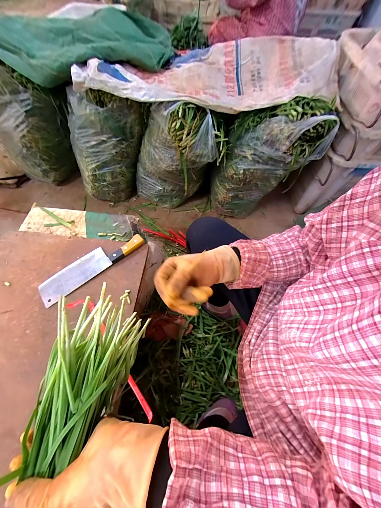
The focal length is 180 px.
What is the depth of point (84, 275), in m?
0.452
